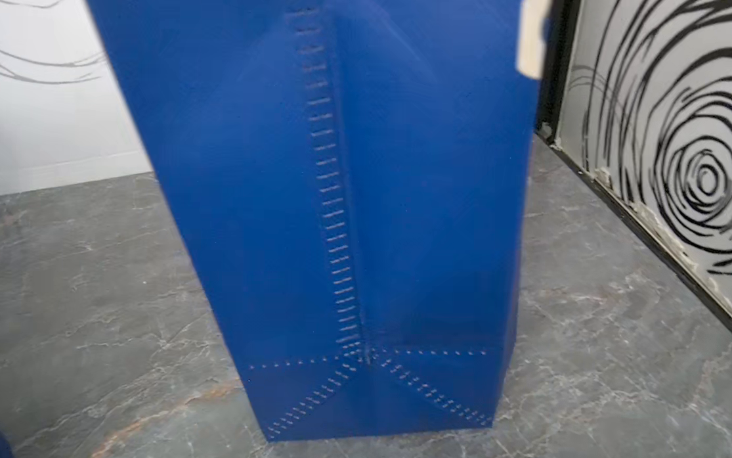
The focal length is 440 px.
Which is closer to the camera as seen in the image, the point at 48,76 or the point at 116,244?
the point at 116,244

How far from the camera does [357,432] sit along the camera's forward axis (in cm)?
21.1

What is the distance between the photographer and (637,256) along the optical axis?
0.289 meters

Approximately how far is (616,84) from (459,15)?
1.218 ft

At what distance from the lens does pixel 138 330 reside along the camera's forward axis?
28.5 cm

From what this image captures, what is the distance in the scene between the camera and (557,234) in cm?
31.5

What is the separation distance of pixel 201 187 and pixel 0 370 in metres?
0.236

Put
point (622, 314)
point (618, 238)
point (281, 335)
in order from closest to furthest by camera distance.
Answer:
point (281, 335), point (622, 314), point (618, 238)

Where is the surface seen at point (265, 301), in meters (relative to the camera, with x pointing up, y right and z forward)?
(-0.026, -0.038, 0.166)

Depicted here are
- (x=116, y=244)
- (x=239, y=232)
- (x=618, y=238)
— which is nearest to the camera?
(x=239, y=232)

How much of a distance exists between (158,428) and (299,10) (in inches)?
8.25

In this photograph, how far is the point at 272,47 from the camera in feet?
0.385

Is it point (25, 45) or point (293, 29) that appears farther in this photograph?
point (25, 45)

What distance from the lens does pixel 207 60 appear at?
11.9cm

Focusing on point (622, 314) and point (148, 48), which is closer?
point (148, 48)

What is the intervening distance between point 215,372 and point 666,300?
10.67 inches

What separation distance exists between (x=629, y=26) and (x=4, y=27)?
1.833ft

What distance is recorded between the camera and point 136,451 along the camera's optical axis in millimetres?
220

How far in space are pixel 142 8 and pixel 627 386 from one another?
249 mm

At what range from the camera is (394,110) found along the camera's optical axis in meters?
0.124

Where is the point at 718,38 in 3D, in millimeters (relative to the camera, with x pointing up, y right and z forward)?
(119, 238, 300)

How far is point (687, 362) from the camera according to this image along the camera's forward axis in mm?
224

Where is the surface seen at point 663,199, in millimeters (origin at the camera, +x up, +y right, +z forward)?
(22, 249, 363)
